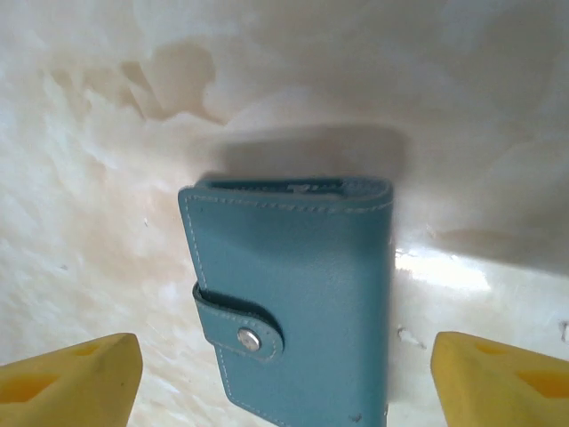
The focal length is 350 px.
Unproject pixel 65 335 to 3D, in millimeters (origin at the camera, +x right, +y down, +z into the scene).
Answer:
(-139, 75, 219)

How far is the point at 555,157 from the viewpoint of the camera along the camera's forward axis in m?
0.094

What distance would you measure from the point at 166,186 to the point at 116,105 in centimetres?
3.7

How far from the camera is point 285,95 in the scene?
0.112 m

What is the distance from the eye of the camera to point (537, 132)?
9.3 cm

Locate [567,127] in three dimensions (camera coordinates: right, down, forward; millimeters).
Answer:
(74, -23, 90)

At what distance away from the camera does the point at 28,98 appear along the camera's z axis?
151 mm

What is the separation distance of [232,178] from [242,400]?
0.318 feet

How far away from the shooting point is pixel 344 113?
0.108 m

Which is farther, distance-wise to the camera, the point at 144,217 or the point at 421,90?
the point at 144,217

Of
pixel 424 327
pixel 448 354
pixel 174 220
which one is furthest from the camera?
pixel 174 220

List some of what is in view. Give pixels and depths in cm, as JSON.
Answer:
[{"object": "card holder", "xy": [299, 294], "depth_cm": 11.0}]

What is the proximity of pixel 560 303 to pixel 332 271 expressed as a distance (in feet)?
0.242

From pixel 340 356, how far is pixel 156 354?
0.123m

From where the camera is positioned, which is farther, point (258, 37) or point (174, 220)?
point (174, 220)

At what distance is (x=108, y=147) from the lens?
5.77 inches

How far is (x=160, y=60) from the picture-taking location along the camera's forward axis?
0.122 m

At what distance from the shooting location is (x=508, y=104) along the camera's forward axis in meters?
0.093
